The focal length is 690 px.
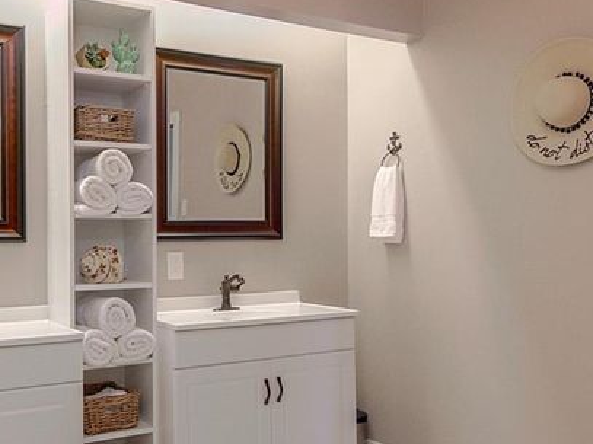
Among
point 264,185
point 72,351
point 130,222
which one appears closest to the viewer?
point 72,351

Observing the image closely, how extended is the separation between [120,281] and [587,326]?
194 centimetres

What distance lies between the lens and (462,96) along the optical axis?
136 inches

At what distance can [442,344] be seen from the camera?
11.6 feet

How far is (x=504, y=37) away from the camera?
3251 mm

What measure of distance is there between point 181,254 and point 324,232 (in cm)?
92

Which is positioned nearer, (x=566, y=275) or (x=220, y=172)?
(x=566, y=275)

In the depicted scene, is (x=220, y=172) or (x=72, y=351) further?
(x=220, y=172)

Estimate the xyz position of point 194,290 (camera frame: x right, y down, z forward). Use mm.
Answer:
(-543, 351, 3505)

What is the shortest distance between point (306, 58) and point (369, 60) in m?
0.35

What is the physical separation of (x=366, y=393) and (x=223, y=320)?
124cm

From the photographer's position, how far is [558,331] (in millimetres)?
3072

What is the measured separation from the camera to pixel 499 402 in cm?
329

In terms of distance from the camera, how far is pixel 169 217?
3388mm

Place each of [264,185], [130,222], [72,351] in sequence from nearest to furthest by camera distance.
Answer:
1. [72,351]
2. [130,222]
3. [264,185]

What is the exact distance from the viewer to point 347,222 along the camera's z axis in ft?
13.4

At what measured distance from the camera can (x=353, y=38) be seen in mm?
4063

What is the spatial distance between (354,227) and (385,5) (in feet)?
4.09

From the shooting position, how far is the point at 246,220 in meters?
3.68

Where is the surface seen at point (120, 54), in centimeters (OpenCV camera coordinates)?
(-80, -75, 299)

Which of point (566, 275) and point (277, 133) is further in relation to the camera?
point (277, 133)

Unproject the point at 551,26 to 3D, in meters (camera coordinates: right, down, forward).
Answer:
(1.03, -0.81, 3.08)

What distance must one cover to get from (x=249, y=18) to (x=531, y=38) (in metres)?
1.39
